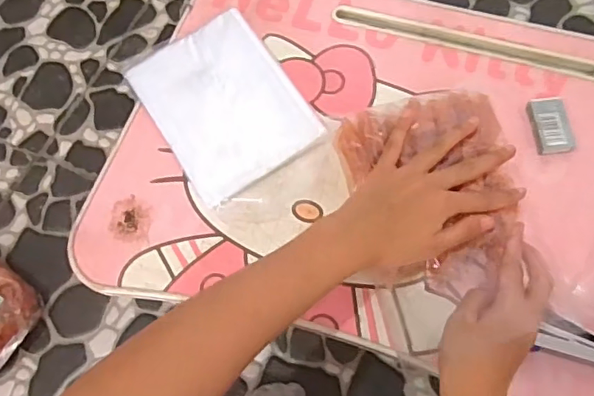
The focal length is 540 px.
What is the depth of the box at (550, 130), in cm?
50.0
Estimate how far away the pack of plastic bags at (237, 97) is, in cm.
53.1
